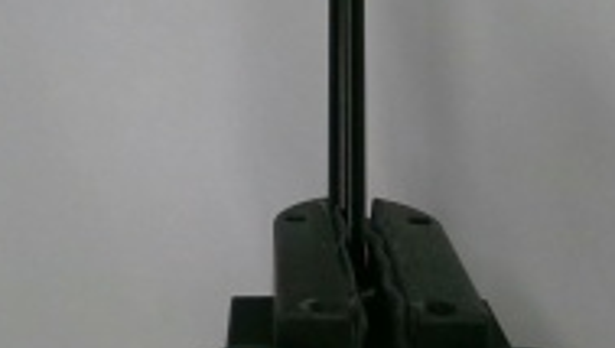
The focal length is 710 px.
Locate the stick and estimate the distance from the camera (inches). It may not be in the frame, in which case answer "not visible".
(346,11), 4.0 inches
